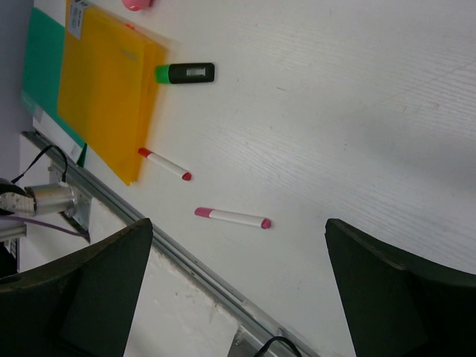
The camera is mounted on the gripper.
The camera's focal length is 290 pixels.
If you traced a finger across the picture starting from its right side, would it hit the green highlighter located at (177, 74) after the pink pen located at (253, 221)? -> Yes
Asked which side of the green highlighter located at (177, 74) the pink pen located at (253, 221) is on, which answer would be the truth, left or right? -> Right
